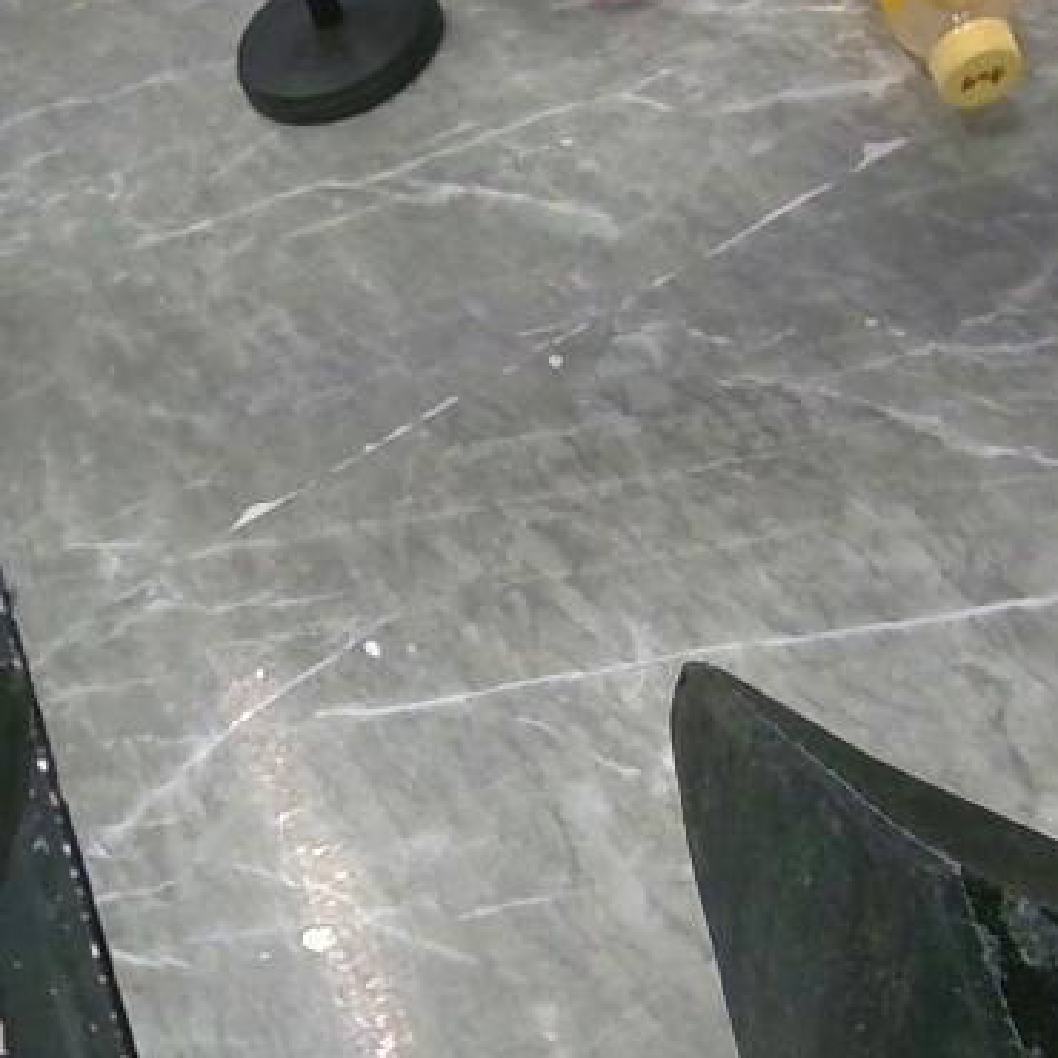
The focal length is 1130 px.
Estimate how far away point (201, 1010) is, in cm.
37.8
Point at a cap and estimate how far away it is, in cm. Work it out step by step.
Position in the image: (973, 67)
Endpoints: (959, 27), (995, 98)
Span in the image = sqrt((995 - 959)**2 + (98 - 27)**2) = 80 px
Actual span ~ 3.2 cm
Distance = focal length * actual span / span in the image = 1130 * 3.2 / 80 = 45.2 cm
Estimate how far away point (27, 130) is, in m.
0.67
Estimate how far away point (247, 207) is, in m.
0.57
